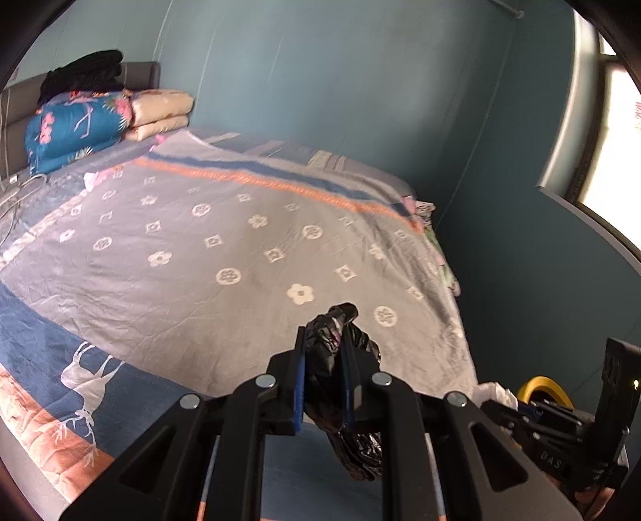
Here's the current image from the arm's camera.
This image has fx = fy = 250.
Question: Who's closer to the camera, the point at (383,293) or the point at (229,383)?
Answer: The point at (229,383), by the look of it.

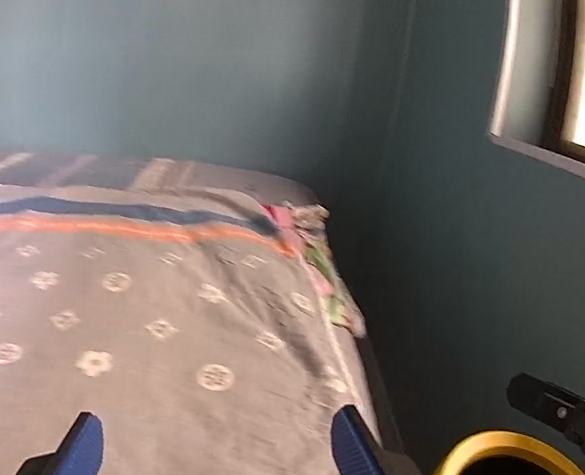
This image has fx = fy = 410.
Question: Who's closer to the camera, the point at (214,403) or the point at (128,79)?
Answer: The point at (214,403), by the look of it.

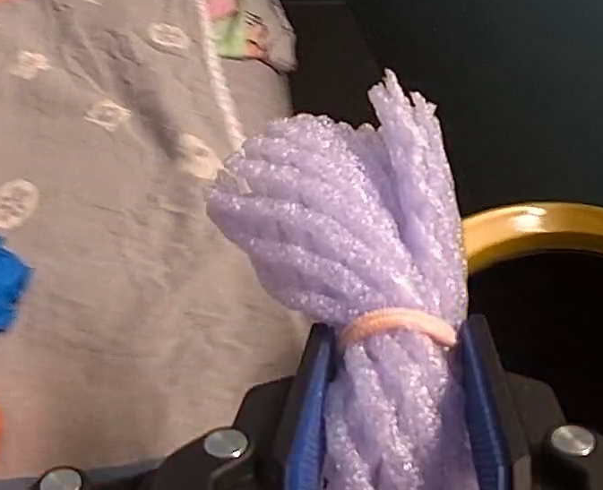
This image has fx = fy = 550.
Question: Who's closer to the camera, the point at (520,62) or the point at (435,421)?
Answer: The point at (435,421), by the look of it.

